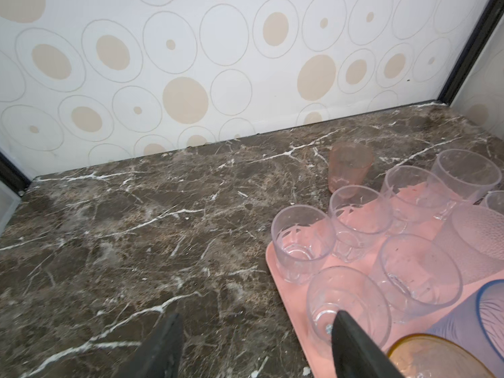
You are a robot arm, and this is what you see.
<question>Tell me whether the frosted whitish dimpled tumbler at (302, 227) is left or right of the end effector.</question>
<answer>Right</answer>
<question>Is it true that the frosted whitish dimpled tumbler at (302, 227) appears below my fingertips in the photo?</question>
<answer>No</answer>
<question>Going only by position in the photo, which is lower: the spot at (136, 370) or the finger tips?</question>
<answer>The spot at (136, 370)</answer>
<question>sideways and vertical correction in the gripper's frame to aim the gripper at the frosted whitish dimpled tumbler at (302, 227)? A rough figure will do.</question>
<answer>75 millimeters right, then 107 millimeters down</answer>
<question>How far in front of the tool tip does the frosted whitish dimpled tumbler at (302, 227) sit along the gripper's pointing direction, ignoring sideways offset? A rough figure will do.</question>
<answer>230 millimeters</answer>
